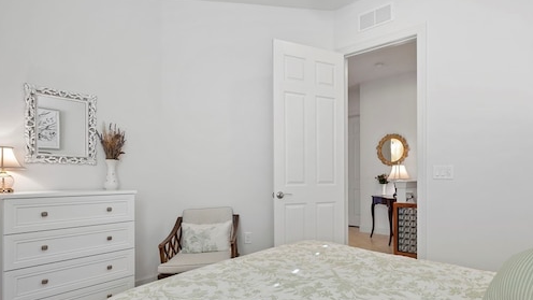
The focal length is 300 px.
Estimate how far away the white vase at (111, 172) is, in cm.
262.3
